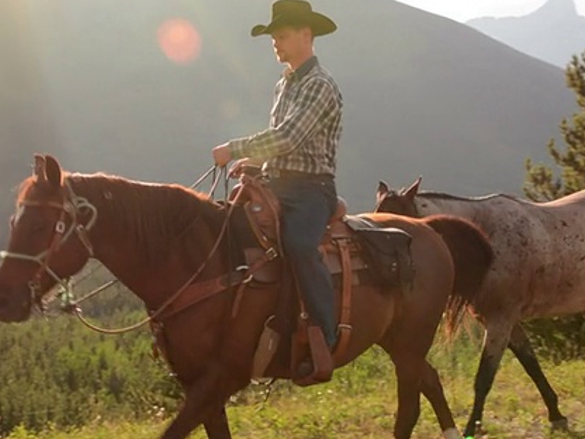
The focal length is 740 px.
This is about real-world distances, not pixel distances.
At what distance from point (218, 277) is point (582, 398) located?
595 cm

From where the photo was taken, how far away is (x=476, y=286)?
20.7 feet

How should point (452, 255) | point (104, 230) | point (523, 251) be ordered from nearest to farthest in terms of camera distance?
point (104, 230), point (452, 255), point (523, 251)

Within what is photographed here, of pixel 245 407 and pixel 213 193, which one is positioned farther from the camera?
pixel 245 407

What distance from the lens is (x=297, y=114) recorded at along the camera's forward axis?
4.70 m

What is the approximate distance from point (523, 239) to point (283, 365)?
150 inches

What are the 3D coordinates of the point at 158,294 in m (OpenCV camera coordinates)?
(-0.83, 0.46, 4.61)

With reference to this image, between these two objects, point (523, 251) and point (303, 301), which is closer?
point (303, 301)

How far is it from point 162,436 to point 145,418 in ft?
27.4

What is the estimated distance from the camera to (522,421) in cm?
775

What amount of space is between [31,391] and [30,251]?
191 ft

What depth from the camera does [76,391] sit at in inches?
2463

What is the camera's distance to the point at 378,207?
785 centimetres

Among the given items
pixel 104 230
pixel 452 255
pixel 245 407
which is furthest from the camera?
pixel 245 407

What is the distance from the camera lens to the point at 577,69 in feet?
62.7

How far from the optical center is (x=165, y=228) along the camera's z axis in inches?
183

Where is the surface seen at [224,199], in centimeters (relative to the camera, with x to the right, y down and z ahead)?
(-46, -14, 504)

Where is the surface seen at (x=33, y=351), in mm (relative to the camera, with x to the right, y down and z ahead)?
(-27020, 13701, 78128)

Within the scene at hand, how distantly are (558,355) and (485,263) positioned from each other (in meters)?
12.9

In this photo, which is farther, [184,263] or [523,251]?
[523,251]

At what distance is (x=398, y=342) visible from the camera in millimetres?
5689

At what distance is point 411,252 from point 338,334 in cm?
100

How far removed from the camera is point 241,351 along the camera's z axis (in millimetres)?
4642
